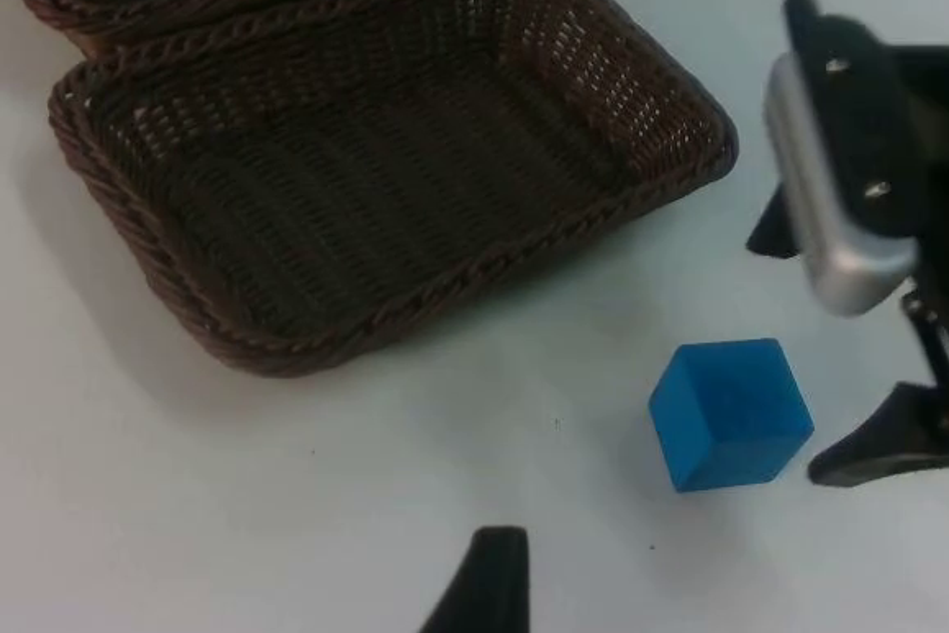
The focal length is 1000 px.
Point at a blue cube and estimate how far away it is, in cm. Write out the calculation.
Position in the image: (730, 414)
Edge pixels: (653, 423), (805, 403)
Span in pixels = sqrt((805 - 653)^2 + (423 - 403)^2) = 153 px
True span: about 6.9 cm
Distance from the camera = focal length * true span / span in pixels = 1000 * 6.9 / 153 = 45.1 cm
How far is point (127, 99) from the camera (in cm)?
46.7
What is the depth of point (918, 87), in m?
0.309
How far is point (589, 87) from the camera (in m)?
0.569
